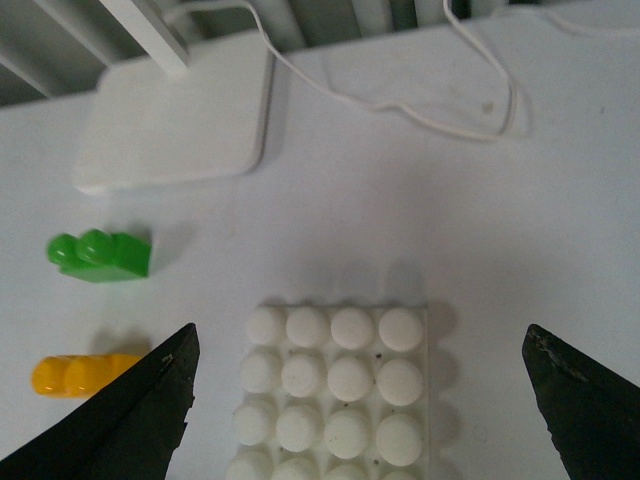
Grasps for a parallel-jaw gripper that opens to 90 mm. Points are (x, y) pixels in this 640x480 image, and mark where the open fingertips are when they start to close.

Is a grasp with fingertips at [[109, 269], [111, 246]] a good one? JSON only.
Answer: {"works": false, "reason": "too_narrow"}

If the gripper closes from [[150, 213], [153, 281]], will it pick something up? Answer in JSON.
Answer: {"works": false, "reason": "misses"}

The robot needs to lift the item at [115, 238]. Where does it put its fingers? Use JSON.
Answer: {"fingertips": [[97, 295], [112, 223]]}

